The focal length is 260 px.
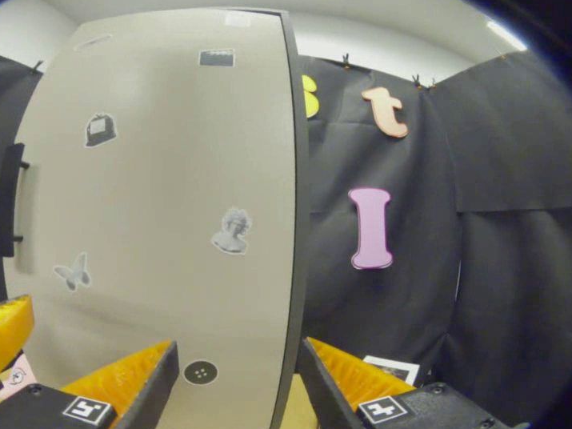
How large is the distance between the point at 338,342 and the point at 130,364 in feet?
2.90

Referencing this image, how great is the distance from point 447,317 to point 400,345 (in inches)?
10.57

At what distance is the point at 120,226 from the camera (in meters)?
0.22

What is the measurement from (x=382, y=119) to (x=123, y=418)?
3.712 ft

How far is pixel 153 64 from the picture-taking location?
247 millimetres

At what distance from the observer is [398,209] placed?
90.5cm

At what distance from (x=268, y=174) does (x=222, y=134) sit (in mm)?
71

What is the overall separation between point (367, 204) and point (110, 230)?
82.1 cm

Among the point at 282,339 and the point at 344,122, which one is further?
the point at 344,122

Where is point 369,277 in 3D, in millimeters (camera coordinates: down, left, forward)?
(241, -306, 859)

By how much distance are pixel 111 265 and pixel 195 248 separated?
95 millimetres

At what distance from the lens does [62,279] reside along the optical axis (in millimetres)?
192

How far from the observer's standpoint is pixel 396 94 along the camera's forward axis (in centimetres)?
96.9

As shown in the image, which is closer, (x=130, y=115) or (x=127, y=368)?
(x=127, y=368)

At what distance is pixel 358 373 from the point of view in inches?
3.97

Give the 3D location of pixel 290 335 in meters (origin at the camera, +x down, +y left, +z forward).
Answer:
(0.154, -0.010, 0.260)

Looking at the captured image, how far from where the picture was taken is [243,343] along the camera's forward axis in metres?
0.25

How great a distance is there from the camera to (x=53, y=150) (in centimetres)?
20.0

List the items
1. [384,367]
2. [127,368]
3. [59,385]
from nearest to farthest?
[127,368], [59,385], [384,367]

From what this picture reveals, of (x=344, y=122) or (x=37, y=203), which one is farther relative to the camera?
(x=344, y=122)

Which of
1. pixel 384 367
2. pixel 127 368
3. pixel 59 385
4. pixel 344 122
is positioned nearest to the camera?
pixel 127 368

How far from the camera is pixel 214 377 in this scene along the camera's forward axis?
234 millimetres

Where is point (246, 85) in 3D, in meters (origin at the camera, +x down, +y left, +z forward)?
(-0.180, 0.038, 0.273)
